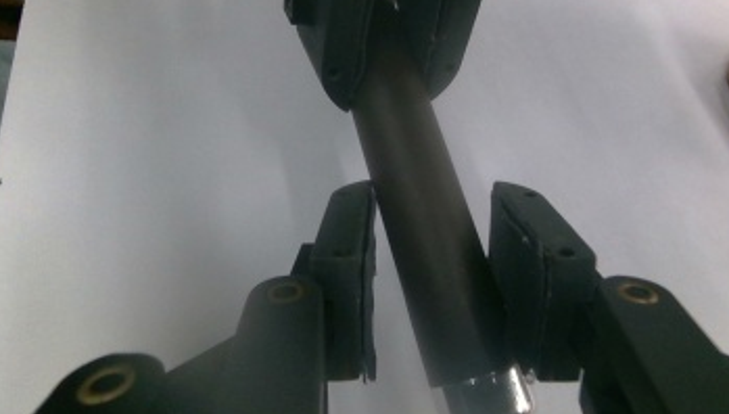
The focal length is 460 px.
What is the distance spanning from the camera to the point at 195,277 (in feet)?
0.462

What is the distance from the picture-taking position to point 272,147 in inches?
6.32

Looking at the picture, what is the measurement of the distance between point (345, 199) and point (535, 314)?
0.040 meters

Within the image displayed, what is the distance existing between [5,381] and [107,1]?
0.437 ft

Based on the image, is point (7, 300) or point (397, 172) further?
point (7, 300)

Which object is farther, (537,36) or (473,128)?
(537,36)

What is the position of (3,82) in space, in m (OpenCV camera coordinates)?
(-0.201, -0.069, 0.261)

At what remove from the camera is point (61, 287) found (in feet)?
0.442

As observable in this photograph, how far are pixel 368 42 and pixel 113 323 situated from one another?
0.106 m

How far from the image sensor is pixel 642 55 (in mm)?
203

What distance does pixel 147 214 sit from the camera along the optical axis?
5.75 inches

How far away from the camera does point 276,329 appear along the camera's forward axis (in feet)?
0.197

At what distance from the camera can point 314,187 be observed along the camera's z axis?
0.157 metres

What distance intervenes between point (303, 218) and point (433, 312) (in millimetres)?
82

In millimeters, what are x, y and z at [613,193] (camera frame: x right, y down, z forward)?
(97, -5, 172)

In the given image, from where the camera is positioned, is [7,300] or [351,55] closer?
[351,55]

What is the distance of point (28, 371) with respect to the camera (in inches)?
4.97

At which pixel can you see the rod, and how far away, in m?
(416, 159), 0.085 m
